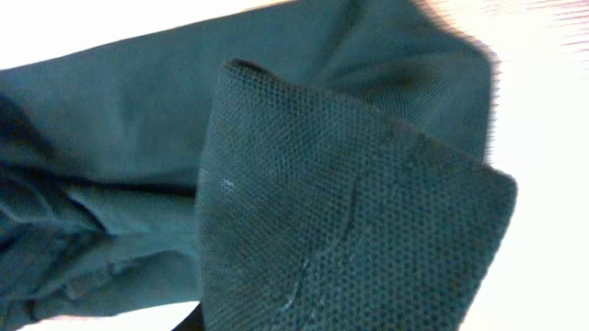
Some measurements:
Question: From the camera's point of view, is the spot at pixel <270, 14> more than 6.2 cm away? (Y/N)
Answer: Y

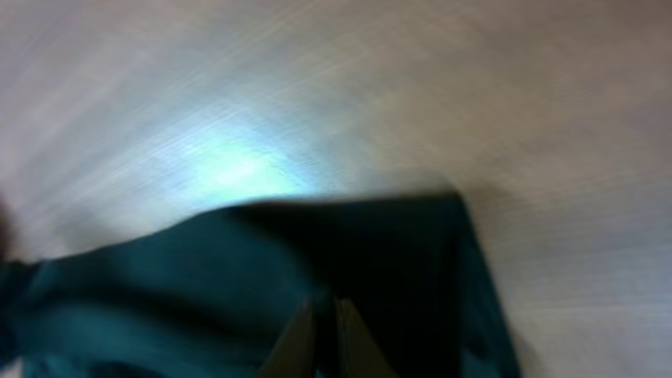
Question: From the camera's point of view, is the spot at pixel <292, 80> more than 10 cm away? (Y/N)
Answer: Y

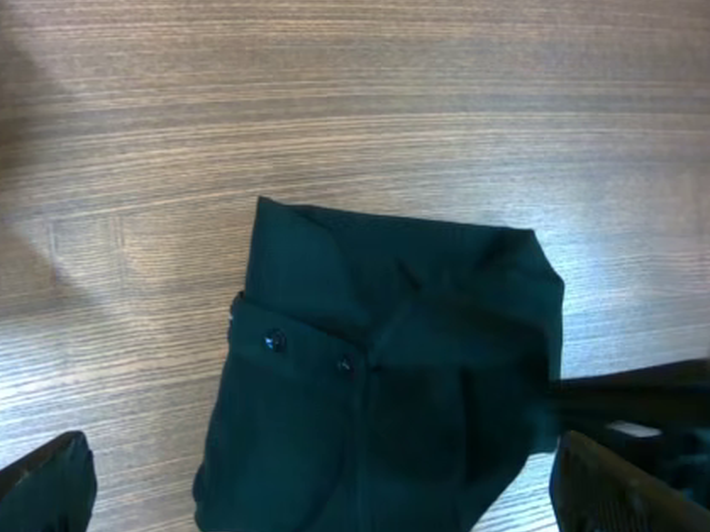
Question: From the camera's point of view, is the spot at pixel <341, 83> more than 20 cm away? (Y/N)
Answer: Y

